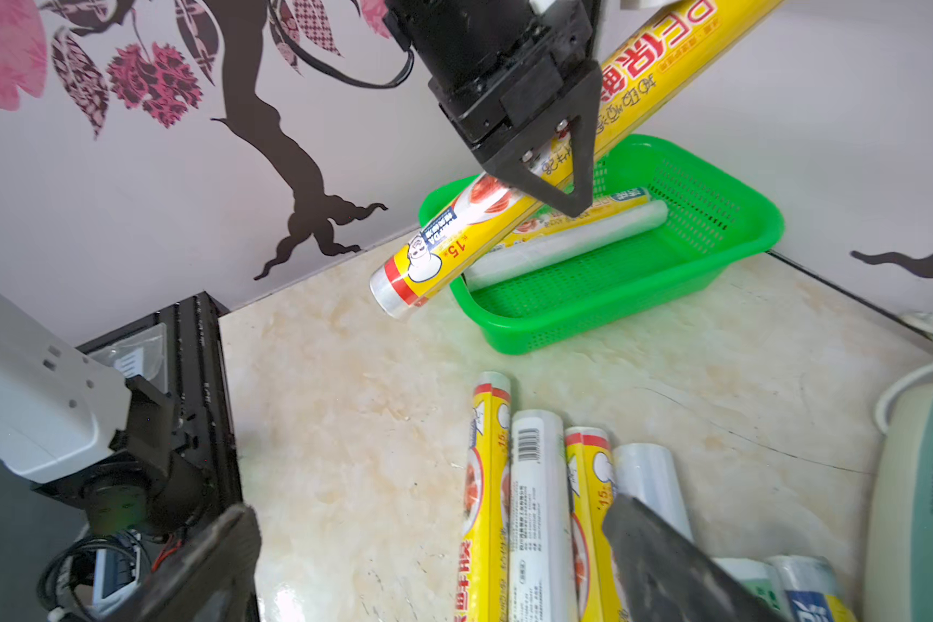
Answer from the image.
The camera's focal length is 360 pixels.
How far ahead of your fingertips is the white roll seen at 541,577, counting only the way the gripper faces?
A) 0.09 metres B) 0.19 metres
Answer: A)
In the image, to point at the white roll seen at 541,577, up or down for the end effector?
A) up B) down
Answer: B)
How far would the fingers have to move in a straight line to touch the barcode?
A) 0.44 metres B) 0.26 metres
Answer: B)
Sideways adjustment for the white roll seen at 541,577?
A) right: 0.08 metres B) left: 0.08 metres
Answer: A)
